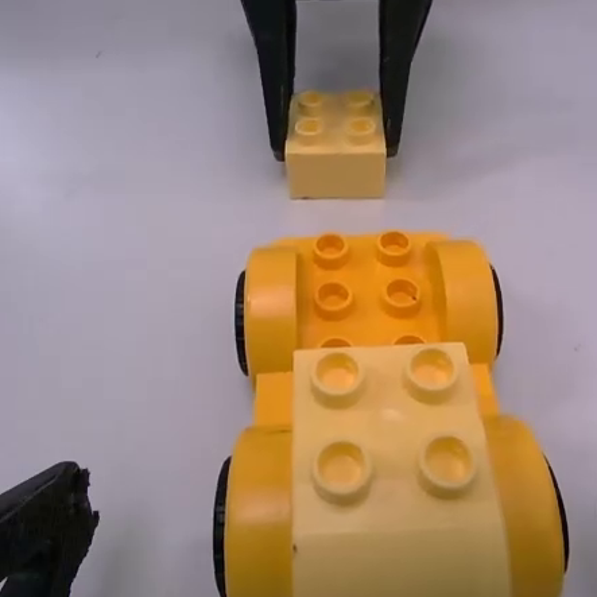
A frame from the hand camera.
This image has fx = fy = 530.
the pale yellow studded block near (382, 419) range from camera	3.5 inches
the pale yellow studded block near (382, 419) side-to-side offset	right 0.2 inches
